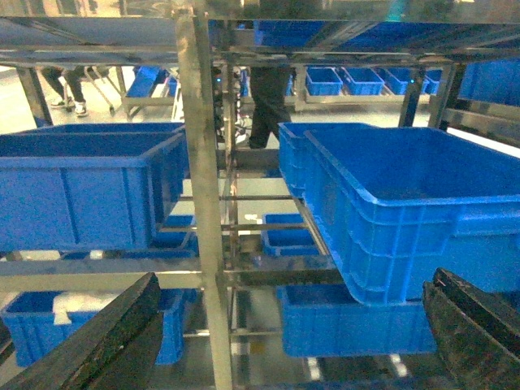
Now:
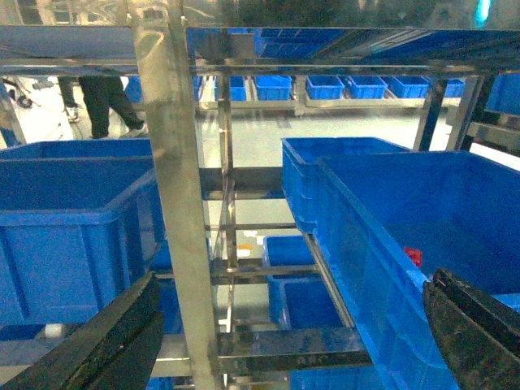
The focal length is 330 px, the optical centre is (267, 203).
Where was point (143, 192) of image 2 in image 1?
[164, 153]
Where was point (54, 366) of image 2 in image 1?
on the gripper
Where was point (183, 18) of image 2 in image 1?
[206, 13]
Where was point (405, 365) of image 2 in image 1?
[359, 262]
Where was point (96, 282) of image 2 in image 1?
[130, 216]
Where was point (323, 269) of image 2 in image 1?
[309, 222]
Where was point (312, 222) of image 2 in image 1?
[302, 187]
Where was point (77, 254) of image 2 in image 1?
[118, 192]
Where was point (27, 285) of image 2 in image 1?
[78, 217]
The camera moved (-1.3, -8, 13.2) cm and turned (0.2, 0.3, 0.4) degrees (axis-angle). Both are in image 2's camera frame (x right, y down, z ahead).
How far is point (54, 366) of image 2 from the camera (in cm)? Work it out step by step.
In image 1: it moves with the camera, so can't triangulate
Depth ≈ 6.3 cm
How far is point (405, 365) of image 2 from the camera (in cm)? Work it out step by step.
In image 1: (359, 262)
Lens distortion: small
Without the rotation = (359, 262) rotated by (-0.2, -0.3, -0.4) degrees = (358, 262)
Disparity in y = 262 - 365 = -103 px
Pixels from centre = 262 - 203 = 59 px
Depth = (focal length · move down - pixels from centre · move ahead) / disparity = (330 · (-8) - 59 · 13.2) / (-103) = (-2640 - 778.8) / (-103) = -3418.8 / (-103) = 33.2 cm
